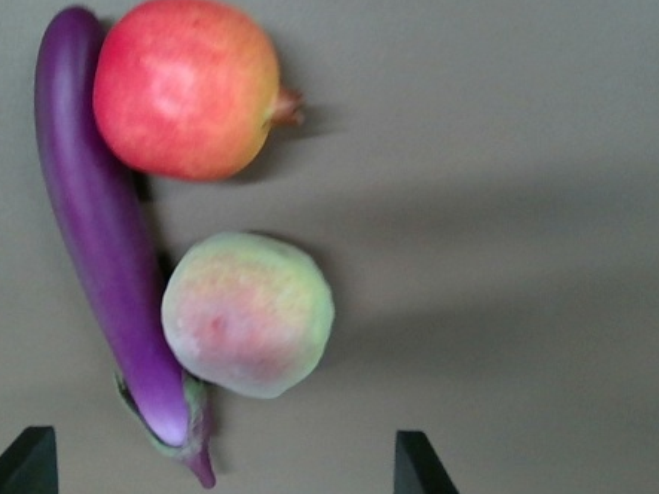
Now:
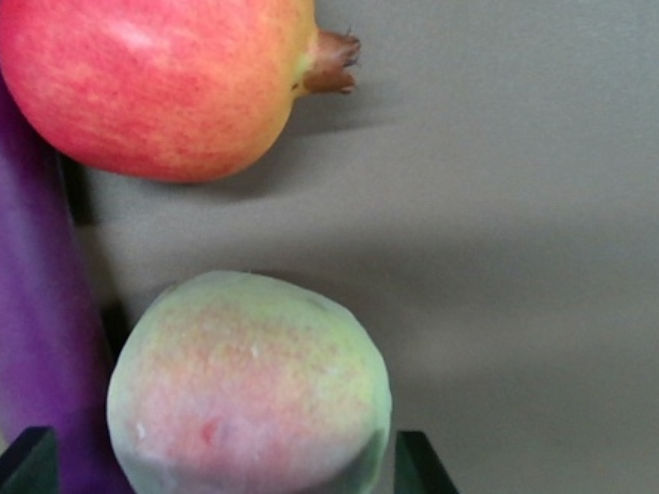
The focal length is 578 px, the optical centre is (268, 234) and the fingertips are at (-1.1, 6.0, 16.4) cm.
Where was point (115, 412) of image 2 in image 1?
[165, 314]
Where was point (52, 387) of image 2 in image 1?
[129, 301]
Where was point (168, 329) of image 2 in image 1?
[194, 267]
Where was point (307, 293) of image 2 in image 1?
[280, 245]
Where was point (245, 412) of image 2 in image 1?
[236, 313]
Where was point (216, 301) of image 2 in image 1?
[222, 251]
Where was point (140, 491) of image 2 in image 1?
[180, 357]
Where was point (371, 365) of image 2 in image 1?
[314, 288]
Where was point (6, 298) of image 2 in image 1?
[101, 249]
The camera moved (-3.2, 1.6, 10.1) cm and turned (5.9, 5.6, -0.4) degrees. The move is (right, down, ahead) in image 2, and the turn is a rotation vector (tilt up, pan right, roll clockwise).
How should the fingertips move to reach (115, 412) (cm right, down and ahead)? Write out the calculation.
Same point in image 1: (165, 314)
Lens distortion: small
Without the rotation = (165, 314) rotated by (-5.9, -5.6, 0.4) degrees = (102, 377)
Parallax in y = 377 - 412 = -35 px
Pixels from centre = 377 - 234 = 143 px
Depth = (focal length * move down - pixels from centre * move ahead) / parallax = (578 * 1.6 - 143 * 10.1) / (-35) = (924.8 - 1444.3) / (-35) = -519.5 / (-35) = 14.8 cm
Right of the camera = (x - centre x) * depth / focal length = (115 - 268) * 14.8 / 578 = -3.9 cm
Down from the camera = (y - centre y) * depth / focal length = (412 - 234) * 14.8 / 578 = 4.6 cm
Offset = (right, down, depth) - fingertips = (-3.9, 4.6, 14.8) - (-1.1, 6.0, 16.4) = (-2.8, -1.4, -1.6) cm
Would the fingertips close on that exact spot? maybe
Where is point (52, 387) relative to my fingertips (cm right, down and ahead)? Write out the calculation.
Same point in image 1: (129, 301)
Lens distortion: small
Without the rotation = (129, 301) rotated by (-5.9, -5.6, 0.4) degrees = (64, 364)
Parallax in y = 364 - 387 = -23 px
Pixels from centre = 364 - 234 = 130 px
Depth = (focal length * move down - pixels from centre * move ahead) / parallax = (578 * 1.6 - 130 * 10.1) / (-23) = (924.8 - 1313) / (-23) = -388.2 / (-23) = 16.9 cm
Right of the camera = (x - centre x) * depth / focal length = (52 - 268) * 16.9 / 578 = -6.3 cm
Down from the camera = (y - centre y) * depth / focal length = (387 - 234) * 16.9 / 578 = 4.5 cm
Offset = (right, down, depth) - fingertips = (-6.3, 4.5, 16.9) - (-1.1, 6.0, 16.4) = (-5.2, -1.5, 0.5) cm
Would the fingertips close on that exact spot? no
